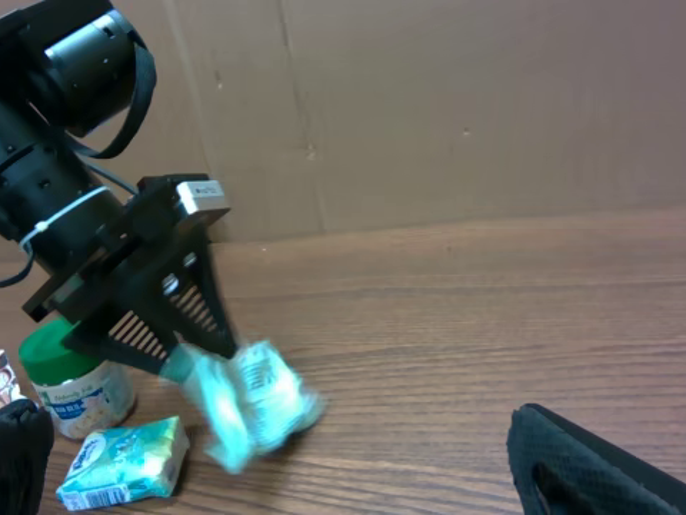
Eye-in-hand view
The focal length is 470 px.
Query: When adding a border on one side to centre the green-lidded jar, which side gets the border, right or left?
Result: Left
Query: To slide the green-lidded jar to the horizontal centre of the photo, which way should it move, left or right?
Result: Right
